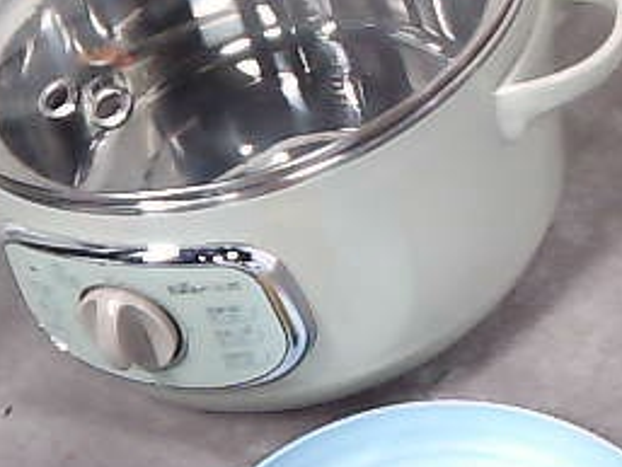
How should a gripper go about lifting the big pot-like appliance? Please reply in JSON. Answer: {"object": "pale electric cooker", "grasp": "side handles", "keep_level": true, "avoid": "pulling on the control knob", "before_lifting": "check that it is unplugged and cool"}
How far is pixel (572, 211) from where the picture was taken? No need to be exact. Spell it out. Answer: Four hundred ninety-seven millimetres.
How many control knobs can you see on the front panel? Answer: There is one control knob on the front panel.
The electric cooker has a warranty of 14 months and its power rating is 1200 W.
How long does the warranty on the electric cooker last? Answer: The electric cooker's warranty lasts 14 months.
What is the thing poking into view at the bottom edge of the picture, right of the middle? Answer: It looks like the rim of a light-blue plate or shallow bowl.
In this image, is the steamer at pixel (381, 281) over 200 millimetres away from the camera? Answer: Yep.
